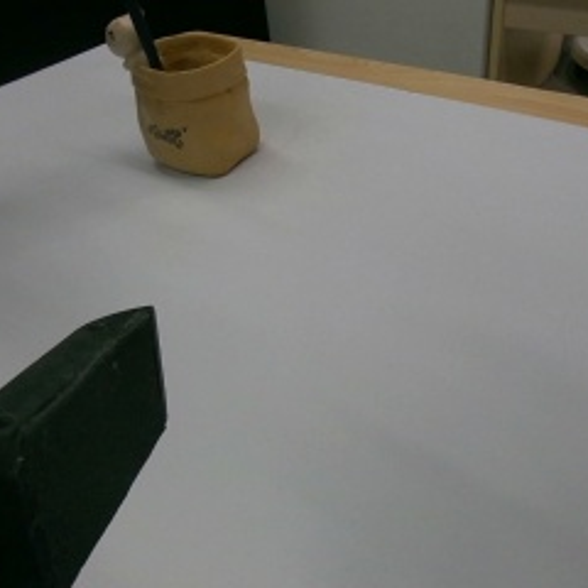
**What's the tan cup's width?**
Around 7.8 cm

